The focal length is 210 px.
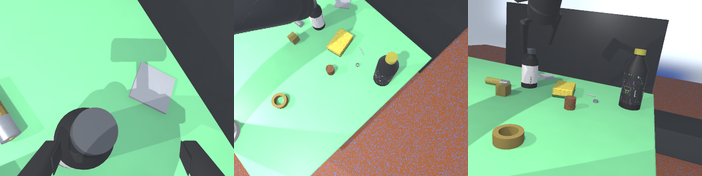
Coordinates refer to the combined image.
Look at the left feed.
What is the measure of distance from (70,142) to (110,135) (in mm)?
29

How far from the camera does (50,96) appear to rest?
0.246 metres

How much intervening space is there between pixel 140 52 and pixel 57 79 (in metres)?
0.131

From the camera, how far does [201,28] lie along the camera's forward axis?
1.993 ft

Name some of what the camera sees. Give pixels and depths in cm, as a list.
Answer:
- bottle (86, 137): 12.8 cm
- tile (152, 88): 29.1 cm

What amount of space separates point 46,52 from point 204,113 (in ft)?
0.799

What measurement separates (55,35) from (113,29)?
0.086m

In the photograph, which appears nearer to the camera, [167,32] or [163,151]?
[163,151]

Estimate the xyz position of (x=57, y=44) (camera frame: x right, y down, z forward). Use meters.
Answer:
(-0.079, -0.058, 0.272)

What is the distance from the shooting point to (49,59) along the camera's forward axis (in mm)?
261

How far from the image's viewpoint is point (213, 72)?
0.635 meters

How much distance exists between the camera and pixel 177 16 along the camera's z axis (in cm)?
66.1

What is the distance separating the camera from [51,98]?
245mm

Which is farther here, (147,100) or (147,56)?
(147,56)

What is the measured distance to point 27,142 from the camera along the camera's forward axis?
0.727ft

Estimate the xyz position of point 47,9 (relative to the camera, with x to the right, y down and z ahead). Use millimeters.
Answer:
(-97, -108, 285)

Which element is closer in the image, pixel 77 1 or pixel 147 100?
pixel 147 100

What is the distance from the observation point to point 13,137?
8.14 inches
